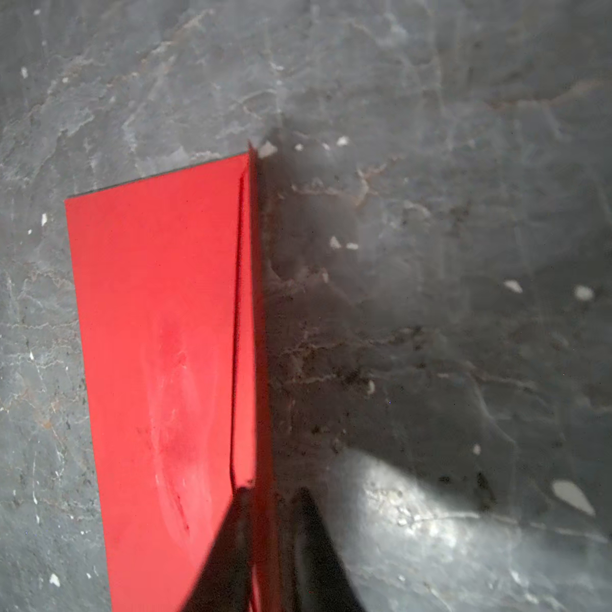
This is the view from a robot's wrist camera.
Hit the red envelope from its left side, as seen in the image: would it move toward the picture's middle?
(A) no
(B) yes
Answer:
B
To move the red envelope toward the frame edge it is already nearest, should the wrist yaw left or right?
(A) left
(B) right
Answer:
B
